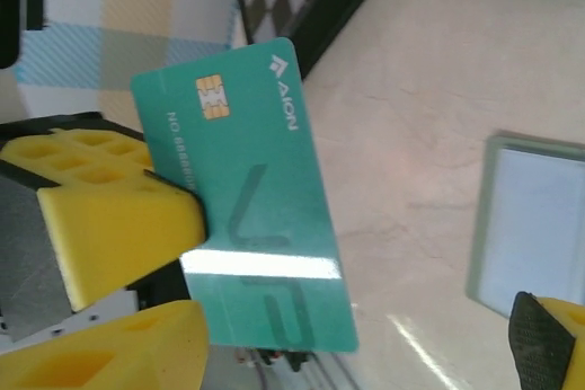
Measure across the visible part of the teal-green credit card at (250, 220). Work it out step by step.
True span ≈ 8.5 cm
Edges: (209, 56), (283, 349)
Span in the image = √((283 − 209)² + (349 − 56)²) = 302 px
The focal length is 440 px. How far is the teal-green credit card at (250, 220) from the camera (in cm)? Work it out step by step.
Distance from the camera = focal length × true span / span in the image = 440 × 8.5 / 302 = 12.4 cm
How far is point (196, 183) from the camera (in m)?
0.125
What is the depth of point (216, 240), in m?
0.127
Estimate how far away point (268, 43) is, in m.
0.105
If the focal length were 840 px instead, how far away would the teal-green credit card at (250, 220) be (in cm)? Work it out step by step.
Distance from the camera = focal length × true span / span in the image = 840 × 8.5 / 302 = 23.6 cm
